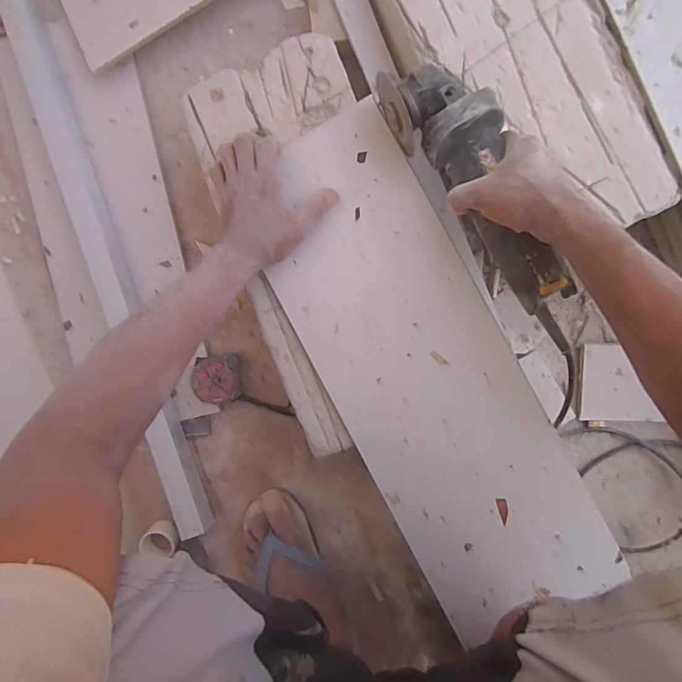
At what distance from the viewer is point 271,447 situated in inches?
23.70

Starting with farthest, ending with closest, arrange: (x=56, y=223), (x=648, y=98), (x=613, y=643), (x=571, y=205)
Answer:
1. (x=56, y=223)
2. (x=648, y=98)
3. (x=571, y=205)
4. (x=613, y=643)

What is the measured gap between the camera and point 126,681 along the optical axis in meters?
0.218

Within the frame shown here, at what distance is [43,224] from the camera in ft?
2.033

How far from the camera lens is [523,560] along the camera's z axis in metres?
0.469

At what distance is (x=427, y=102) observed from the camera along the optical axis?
0.418 metres

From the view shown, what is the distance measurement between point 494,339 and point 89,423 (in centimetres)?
38.1

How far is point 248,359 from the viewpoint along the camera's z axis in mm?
607

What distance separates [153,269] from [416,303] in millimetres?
374

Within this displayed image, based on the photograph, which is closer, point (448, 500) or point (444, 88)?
point (444, 88)

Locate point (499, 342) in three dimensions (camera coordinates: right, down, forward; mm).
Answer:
(170, 2, 463)

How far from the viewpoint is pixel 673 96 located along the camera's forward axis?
456 mm

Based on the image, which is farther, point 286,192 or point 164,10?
point 164,10

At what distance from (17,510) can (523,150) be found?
0.450 meters

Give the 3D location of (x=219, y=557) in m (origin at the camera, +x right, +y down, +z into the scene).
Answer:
(-0.171, 0.304, 0.603)

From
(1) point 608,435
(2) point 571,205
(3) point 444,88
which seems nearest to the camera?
(2) point 571,205

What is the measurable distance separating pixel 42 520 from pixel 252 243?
12.23 inches

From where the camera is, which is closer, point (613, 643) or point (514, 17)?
point (613, 643)

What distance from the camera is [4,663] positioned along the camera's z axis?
0.539 feet

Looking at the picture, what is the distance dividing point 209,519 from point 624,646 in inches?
19.91

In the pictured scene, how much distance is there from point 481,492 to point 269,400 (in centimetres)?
29.9

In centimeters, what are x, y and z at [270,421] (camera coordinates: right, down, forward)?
(-9.9, 11.3, 60.2)

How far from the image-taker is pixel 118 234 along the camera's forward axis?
1.971 ft
